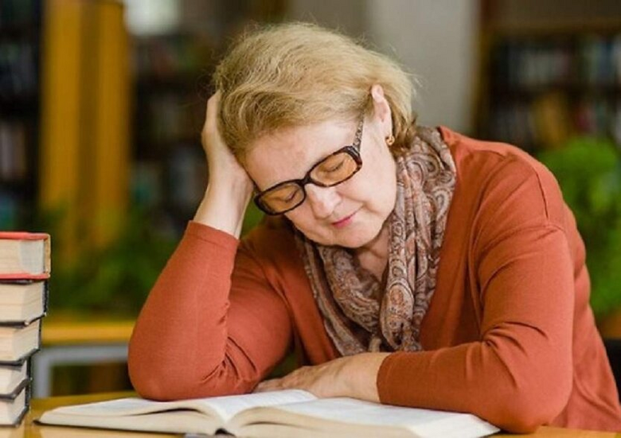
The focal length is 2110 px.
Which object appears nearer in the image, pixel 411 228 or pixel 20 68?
pixel 411 228

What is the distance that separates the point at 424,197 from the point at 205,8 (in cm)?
1250

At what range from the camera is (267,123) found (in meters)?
2.97

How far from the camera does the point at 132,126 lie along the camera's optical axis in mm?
13481

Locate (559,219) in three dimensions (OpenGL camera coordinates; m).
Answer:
(0.36, 0.00, -3.02)

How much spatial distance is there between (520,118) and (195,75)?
216 centimetres

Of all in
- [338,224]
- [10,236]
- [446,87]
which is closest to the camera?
[10,236]

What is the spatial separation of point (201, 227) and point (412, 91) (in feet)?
1.41

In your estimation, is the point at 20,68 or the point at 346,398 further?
the point at 20,68

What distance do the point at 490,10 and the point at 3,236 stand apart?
12.0m

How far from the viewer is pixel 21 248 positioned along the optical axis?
2647 millimetres

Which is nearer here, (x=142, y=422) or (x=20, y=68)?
(x=142, y=422)

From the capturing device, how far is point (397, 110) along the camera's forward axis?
325cm

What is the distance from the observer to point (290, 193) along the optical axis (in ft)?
9.94

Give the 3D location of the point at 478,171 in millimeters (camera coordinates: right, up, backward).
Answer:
(256, 72, -3225)

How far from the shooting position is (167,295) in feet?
10.2

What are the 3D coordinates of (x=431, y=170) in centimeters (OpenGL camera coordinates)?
(19, 8, -329)

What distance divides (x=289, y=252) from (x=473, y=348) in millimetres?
752

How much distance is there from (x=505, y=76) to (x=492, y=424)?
11170mm

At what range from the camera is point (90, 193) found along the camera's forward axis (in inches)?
393

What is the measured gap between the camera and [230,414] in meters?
2.60

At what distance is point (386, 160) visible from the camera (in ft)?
10.4

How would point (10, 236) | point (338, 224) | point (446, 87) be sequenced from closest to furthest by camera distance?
point (10, 236)
point (338, 224)
point (446, 87)
